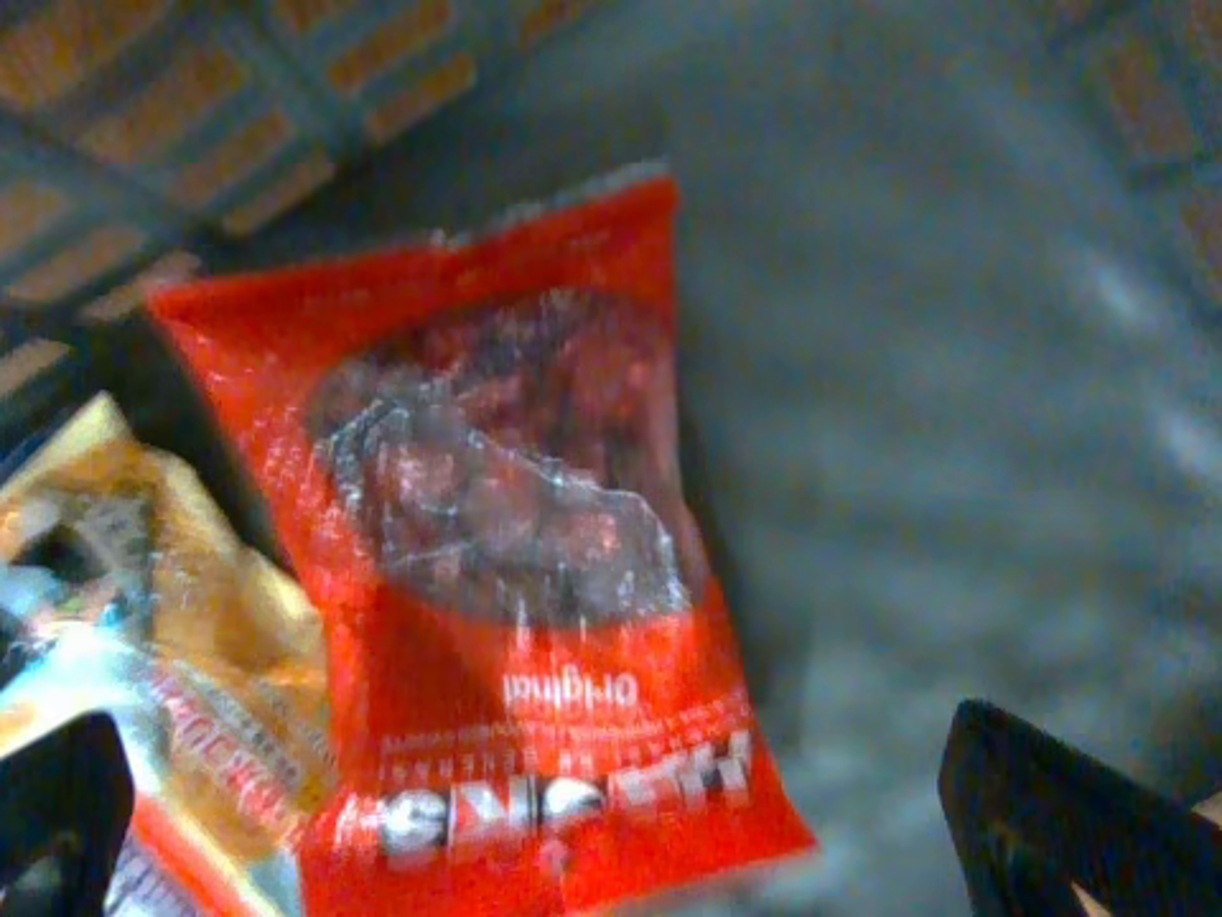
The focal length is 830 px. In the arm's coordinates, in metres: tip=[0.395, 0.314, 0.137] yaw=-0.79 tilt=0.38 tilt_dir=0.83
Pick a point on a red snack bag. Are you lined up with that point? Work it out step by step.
Red snack bag: pixel (434, 378)
Going straight down, the gripper lands at: (545, 584)
Error right in the picture ≈ -0.024 m
Error up in the picture ≈ 0.044 m
Picture right, in the arm's axes = (cos(yaw), sin(yaw)) = (cos(-0.79), sin(-0.79)) = (0.704, -0.710)
Picture up, in the arm's axes = (-sin(yaw), cos(yaw)) = (0.710, 0.704)
Move = error right × picture right + error up × picture up = -0.024 × (0.704, -0.710) + 0.044 × (0.710, 0.704) = (0.014, 0.048) m
Goal = tip + move = (0.395, 0.314) + (0.014, 0.048) = (0.409, 0.362) m
Distance to move = √(0.014² + 0.048²) = 0.050 m
Lined up (within 0.02 m)? 0.050 ≥ 0.02, so no
